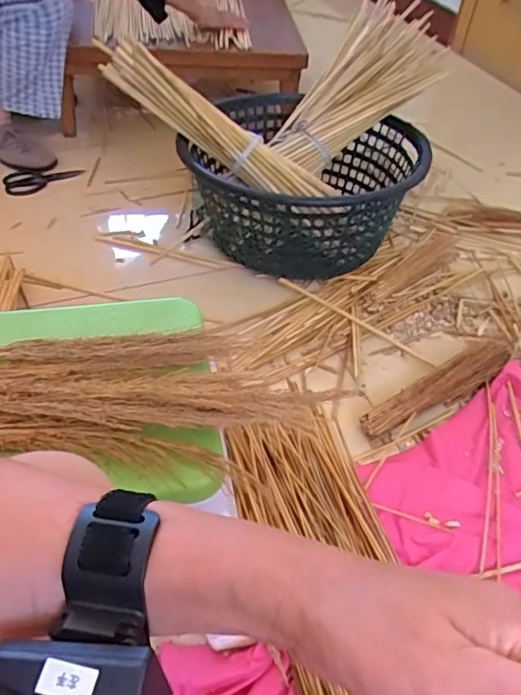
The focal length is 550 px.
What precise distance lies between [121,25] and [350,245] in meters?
0.919

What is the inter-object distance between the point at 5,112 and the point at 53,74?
0.191 metres

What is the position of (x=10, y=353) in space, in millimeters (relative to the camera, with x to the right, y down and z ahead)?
(-238, 6, 519)

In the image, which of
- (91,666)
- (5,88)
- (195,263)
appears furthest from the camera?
(5,88)

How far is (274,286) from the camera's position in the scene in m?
1.130

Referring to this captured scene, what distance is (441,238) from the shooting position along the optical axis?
4.089ft

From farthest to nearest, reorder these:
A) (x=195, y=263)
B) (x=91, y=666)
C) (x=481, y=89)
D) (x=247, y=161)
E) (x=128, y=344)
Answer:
(x=481, y=89) → (x=195, y=263) → (x=247, y=161) → (x=128, y=344) → (x=91, y=666)

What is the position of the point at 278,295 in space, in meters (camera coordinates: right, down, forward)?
(0.037, -0.106, 1.115)

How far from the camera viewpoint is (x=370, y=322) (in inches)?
41.77

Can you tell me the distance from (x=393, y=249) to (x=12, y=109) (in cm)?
102.2

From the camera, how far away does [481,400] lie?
3.065 ft

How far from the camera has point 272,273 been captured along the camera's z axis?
112.8cm

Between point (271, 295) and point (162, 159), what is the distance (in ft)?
1.852

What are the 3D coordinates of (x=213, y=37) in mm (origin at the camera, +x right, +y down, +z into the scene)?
(-121, -792, 1394)

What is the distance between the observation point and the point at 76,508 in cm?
24.1

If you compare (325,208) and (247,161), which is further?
(247,161)

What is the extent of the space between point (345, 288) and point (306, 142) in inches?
12.56

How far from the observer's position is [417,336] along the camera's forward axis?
3.441 ft

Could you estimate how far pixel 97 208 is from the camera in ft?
4.457

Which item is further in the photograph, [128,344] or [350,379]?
[350,379]

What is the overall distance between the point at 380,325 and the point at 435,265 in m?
0.216

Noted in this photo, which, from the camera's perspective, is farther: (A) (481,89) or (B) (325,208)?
(A) (481,89)

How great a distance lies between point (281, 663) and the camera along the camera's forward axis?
0.632 meters
